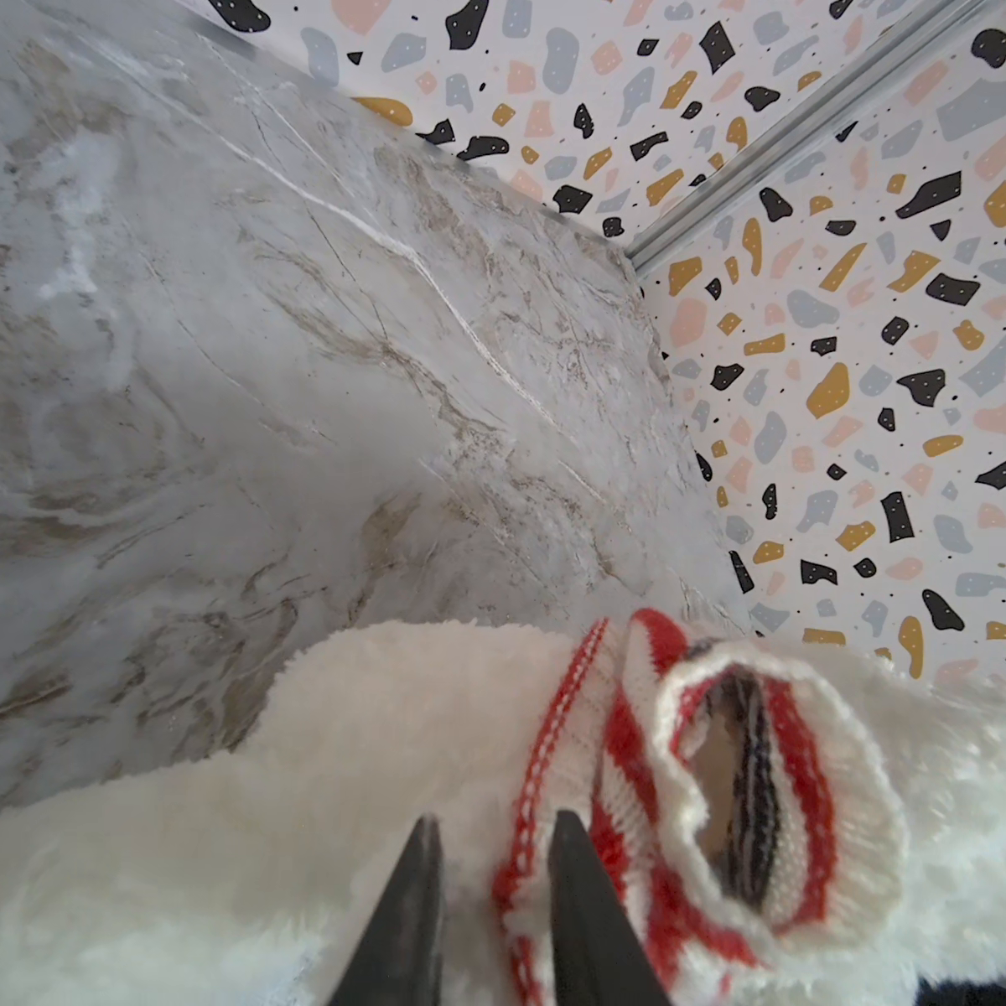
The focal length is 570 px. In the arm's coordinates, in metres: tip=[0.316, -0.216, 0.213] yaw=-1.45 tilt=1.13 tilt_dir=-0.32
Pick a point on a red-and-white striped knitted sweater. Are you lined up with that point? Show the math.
Red-and-white striped knitted sweater: pixel (800, 885)
Where the gripper would land if lowered straight down: (460, 858)
Error right in the picture: about 0.037 m
Error up in the picture: about -0.004 m
Picture right, in the arm's axes = (cos(yaw), sin(yaw)) = (cos(-1.45), sin(-1.45)) = (0.121, -0.993)
Picture up, in the arm's axes = (-sin(yaw), cos(yaw)) = (0.993, 0.121)
Move = error right * picture right + error up * picture up = 0.037 * (0.121, -0.993) + (-0.004) * (0.993, 0.121) = (0.001, -0.037) m
Goal = tip + move = (0.316, -0.216) + (0.001, -0.037) = (0.317, -0.253) m
Length of the move = sqrt(0.001^2 + (-0.037)^2) = 0.037 m
Lined up (within 0.02 m)? 0.037 >= 0.02, so no
